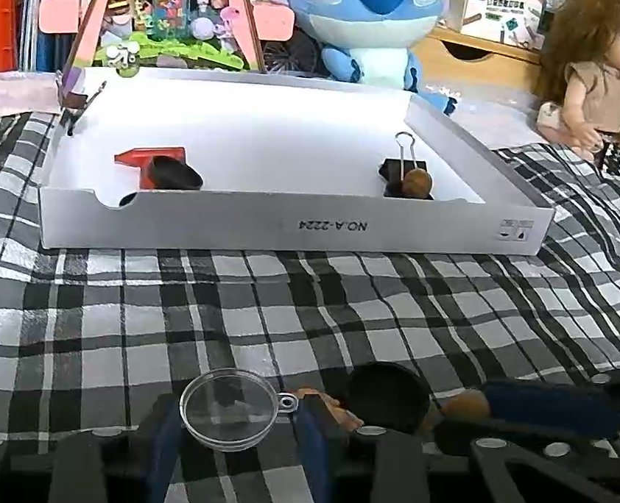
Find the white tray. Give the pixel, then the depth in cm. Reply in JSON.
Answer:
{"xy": [298, 235], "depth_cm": 28.5}

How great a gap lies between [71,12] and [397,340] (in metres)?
0.398

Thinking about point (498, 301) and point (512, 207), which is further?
point (512, 207)

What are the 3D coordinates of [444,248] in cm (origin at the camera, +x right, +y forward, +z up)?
(7.9, 31.6, 0.2)

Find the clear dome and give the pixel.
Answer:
(226, 419)

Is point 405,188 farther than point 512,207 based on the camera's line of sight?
Yes

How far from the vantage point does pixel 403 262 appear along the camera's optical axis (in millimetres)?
301

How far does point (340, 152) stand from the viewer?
415 mm

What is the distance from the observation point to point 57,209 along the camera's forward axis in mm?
241

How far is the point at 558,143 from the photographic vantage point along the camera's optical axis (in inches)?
23.39

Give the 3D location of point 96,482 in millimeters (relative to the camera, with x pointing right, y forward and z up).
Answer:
(-32, 74, -36)

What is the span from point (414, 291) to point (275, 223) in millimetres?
80

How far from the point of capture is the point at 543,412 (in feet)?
0.580

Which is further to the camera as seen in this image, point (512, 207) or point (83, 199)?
point (512, 207)

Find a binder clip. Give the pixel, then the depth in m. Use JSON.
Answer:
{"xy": [401, 163], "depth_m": 0.384}

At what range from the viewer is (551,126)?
59.8 centimetres

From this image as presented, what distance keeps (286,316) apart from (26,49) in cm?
42.5

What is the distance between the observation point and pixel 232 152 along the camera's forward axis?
0.377m

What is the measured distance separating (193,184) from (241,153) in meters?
0.074

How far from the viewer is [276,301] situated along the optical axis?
255 millimetres
